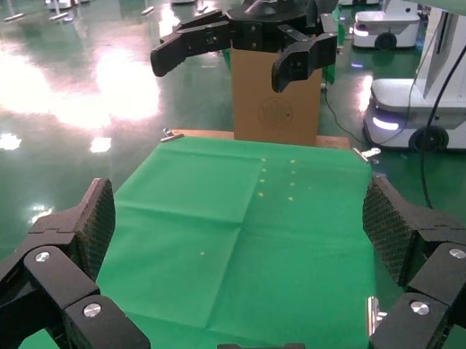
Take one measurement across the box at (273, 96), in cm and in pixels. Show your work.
Physical size ≈ 45.3 cm
Opposite edges: (232, 93), (319, 101)
Size in the image = √((319 - 232)² + (101 - 93)²) = 87 px
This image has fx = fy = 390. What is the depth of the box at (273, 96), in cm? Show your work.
Depth = focal length · physical size / size in the image = 390 · 45.3 / 87 = 203.1 cm
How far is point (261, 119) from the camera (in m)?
2.116
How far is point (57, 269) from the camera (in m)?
0.102
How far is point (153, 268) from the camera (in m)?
0.769
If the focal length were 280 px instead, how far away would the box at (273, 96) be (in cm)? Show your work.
Depth = focal length · physical size / size in the image = 280 · 45.3 / 87 = 145.8 cm
